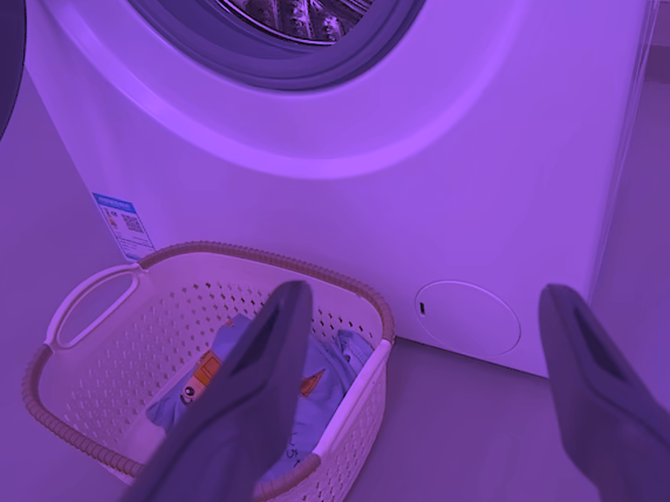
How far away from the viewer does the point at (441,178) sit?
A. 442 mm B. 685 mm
A
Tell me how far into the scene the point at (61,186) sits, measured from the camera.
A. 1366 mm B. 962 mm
B
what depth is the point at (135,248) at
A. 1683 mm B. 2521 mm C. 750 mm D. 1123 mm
C
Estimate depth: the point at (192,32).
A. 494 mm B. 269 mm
A
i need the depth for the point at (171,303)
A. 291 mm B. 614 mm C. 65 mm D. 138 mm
B
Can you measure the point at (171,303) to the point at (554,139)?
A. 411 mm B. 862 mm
A
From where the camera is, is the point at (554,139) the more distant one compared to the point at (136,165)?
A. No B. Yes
A
